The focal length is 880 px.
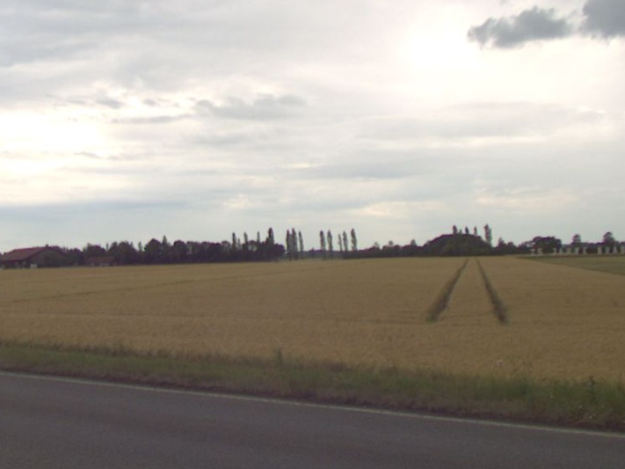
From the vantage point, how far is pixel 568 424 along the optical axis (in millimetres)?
8948

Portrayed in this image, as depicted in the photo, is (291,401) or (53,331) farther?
(53,331)

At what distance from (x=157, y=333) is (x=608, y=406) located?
1319 cm

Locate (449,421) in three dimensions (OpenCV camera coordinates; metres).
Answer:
(1.33, 1.82, 9.04)

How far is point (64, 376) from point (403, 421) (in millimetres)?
6060

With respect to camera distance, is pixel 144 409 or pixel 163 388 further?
pixel 163 388

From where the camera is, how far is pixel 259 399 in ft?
34.4

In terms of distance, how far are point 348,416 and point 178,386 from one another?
3222 millimetres

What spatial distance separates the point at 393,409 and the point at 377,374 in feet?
6.29

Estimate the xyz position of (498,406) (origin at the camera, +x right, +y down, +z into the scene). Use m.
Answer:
(1.92, 1.78, 9.65)

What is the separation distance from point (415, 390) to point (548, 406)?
1597 mm

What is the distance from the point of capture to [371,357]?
15.5 m

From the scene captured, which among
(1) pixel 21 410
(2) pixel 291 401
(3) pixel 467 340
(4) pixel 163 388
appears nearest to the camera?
(1) pixel 21 410

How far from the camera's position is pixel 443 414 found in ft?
31.4

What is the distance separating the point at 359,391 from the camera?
10615 millimetres

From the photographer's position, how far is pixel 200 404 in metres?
10.3

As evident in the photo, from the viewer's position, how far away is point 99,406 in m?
9.82

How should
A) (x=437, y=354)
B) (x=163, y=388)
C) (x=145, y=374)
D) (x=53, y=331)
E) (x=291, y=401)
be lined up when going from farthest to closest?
(x=53, y=331), (x=437, y=354), (x=145, y=374), (x=163, y=388), (x=291, y=401)

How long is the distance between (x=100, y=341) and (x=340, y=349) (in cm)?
541

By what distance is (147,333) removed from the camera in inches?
821

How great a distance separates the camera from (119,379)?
1237cm

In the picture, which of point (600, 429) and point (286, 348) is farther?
point (286, 348)

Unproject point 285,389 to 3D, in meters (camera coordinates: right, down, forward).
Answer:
(-0.36, 1.88, 10.99)
